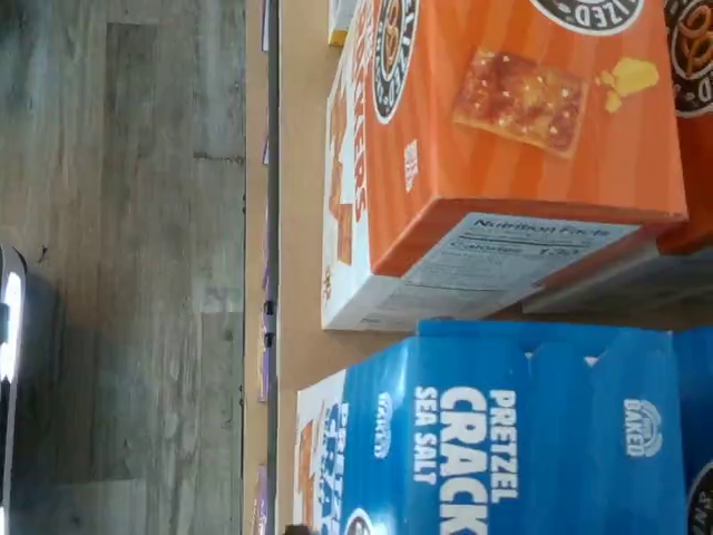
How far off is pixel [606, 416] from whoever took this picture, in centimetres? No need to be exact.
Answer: 16cm.
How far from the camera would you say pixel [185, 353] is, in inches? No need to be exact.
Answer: 41in.
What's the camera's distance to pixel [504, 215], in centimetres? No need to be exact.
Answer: 18cm.
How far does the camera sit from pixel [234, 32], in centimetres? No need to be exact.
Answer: 118cm.
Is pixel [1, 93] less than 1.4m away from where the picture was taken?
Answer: Yes.
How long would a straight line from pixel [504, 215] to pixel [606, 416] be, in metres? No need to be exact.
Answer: 0.06m.
